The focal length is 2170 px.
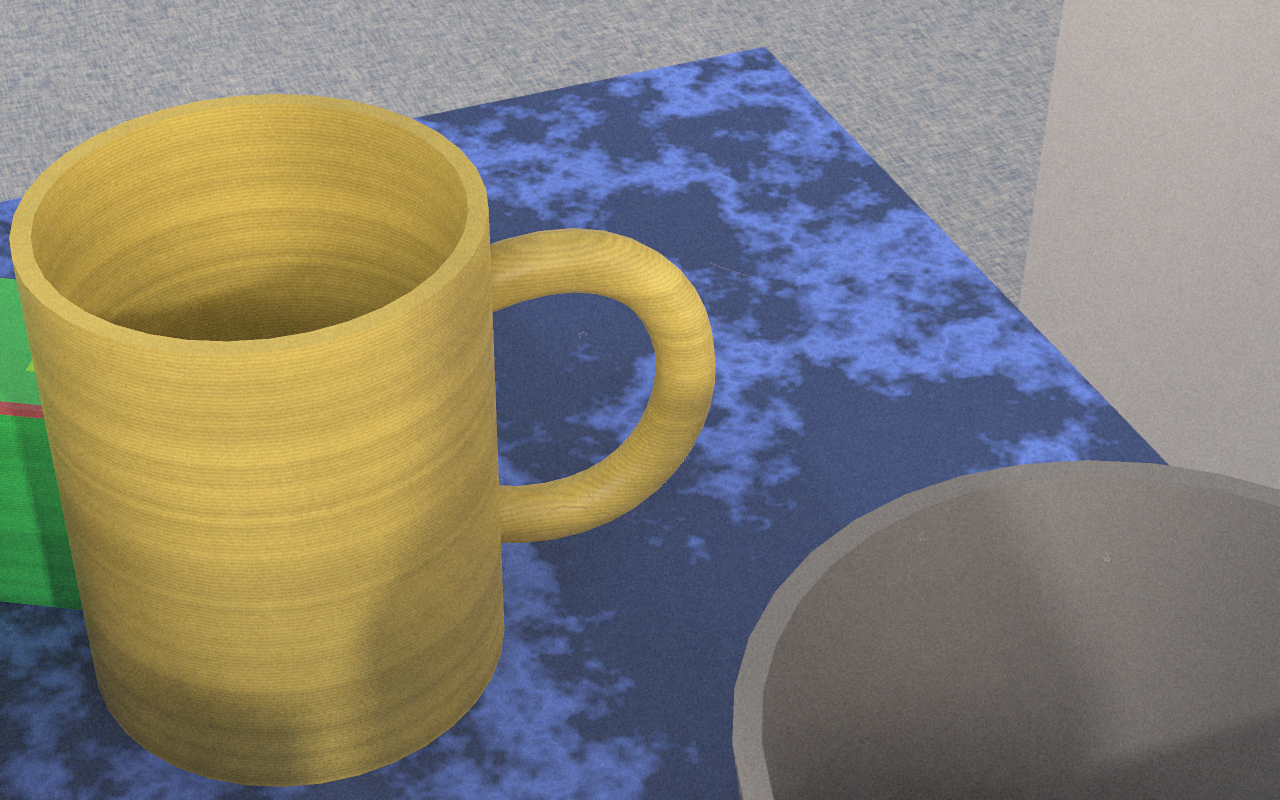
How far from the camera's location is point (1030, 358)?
0.436 m

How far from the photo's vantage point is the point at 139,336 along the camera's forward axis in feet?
0.966

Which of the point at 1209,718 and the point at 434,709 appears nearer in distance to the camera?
the point at 1209,718

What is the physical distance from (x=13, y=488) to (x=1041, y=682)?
179 millimetres

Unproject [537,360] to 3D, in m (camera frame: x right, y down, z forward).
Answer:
(-0.021, -0.008, 0.434)

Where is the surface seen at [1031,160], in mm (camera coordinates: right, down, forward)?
(329, -201, 1818)

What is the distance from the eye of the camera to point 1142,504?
25.5cm

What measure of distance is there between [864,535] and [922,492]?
11mm

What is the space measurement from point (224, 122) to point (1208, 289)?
1026 millimetres

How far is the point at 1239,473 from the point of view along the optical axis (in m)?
1.340

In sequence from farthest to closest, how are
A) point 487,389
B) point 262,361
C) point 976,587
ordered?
point 487,389 → point 262,361 → point 976,587

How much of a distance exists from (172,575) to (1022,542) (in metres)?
0.130

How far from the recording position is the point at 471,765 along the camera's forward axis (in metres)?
0.348

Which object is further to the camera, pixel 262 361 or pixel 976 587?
pixel 262 361

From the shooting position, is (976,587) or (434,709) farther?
(434,709)

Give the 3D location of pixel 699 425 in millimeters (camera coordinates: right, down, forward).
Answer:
(10, 4, 357)

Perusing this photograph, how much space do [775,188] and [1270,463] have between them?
91.2 centimetres

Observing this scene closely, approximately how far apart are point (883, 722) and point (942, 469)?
0.500 ft

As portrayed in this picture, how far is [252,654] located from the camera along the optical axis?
326 mm

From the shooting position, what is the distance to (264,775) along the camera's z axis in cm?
34.3

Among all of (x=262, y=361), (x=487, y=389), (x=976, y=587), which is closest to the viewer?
(x=976, y=587)

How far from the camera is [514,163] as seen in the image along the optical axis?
493mm

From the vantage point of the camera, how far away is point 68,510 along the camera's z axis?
33.0cm
